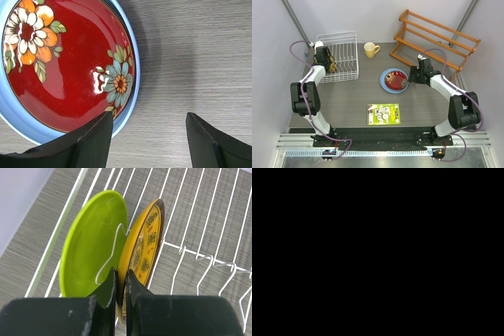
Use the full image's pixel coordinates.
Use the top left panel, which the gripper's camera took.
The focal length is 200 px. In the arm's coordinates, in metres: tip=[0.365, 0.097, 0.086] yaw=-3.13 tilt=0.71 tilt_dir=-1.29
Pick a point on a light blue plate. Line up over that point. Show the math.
Light blue plate: at (19, 116)
Spot straight below the gripper: (163, 97)
Error right in the image ≈ -0.175 m
Error up in the image ≈ -0.028 m
Image right, in the arm's axes = (cos(yaw), sin(yaw)) = (cos(-3.13), sin(-3.13)) = (-1.000, -0.012)
Image up, in the arm's axes = (-sin(yaw), cos(yaw)) = (0.012, -1.000)
Move = error right × image right + error up × image up = -0.175 × (-1.000, -0.012) + (-0.028) × (0.012, -1.000) = (0.175, 0.030) m
New position = tip + move = (0.365, 0.097) + (0.175, 0.030) = (0.540, 0.127) m
Distance to move = √(0.175² + 0.030²) = 0.178 m
Lined up to begin with (within 0.02 m)? 0.178 ≥ 0.02, so no
